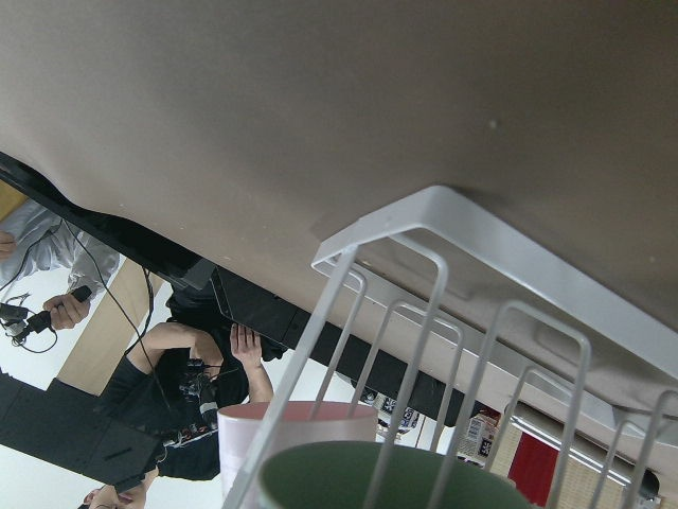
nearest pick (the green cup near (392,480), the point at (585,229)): The point at (585,229).
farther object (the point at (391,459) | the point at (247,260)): The point at (247,260).
